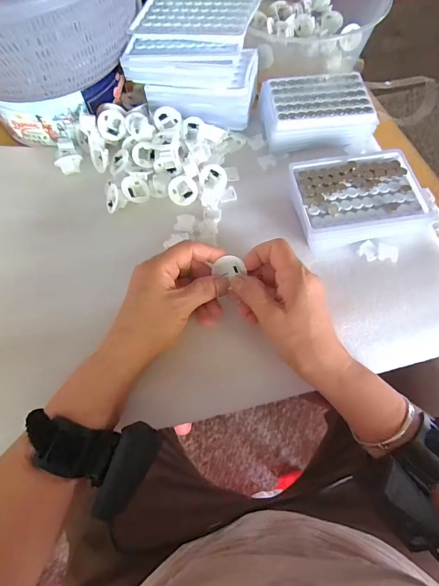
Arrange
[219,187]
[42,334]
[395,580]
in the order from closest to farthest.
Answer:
[395,580]
[42,334]
[219,187]

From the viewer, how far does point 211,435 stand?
3.143 feet

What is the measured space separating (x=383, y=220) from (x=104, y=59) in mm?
345

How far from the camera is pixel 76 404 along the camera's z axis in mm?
268

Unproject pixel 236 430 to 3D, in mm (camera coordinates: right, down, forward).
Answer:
(48, 385, 960)

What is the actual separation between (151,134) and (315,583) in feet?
1.50

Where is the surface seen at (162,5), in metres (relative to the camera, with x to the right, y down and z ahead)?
(-0.066, -0.337, 0.400)

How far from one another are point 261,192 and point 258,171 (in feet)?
0.11

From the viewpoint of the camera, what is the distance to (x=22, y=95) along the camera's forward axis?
359mm

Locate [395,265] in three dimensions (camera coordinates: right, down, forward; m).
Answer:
(0.184, -0.029, 0.358)

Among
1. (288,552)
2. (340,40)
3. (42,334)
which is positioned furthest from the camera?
(340,40)

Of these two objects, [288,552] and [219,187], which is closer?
[288,552]

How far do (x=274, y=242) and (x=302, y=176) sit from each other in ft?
0.38

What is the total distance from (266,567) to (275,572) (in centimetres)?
1.5

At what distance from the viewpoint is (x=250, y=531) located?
0.34m

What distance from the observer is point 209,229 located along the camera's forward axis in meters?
0.39

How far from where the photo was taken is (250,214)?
0.40m

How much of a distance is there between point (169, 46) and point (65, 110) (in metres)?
0.14

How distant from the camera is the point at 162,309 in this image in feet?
0.93

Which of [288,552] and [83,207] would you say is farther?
[83,207]

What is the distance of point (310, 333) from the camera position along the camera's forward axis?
0.27 metres

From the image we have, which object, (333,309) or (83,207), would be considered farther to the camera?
(83,207)

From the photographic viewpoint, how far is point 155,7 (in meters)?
0.40
